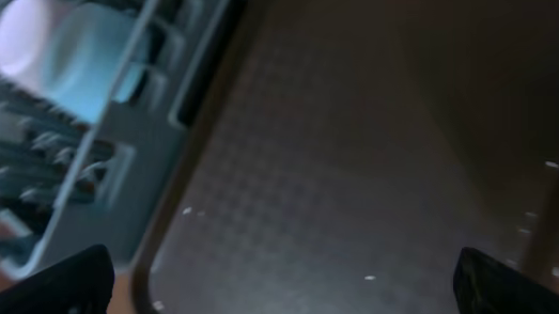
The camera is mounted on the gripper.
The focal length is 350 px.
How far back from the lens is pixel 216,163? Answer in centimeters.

The depth is 33.7 cm.

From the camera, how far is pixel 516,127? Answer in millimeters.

The depth is 240 mm.

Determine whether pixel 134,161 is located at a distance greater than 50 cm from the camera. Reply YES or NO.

NO.

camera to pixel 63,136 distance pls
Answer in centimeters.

The camera is 42.3 cm from pixel 63,136.

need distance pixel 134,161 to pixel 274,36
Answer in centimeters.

17.8 cm

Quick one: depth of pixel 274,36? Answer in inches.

Around 13.3 in.

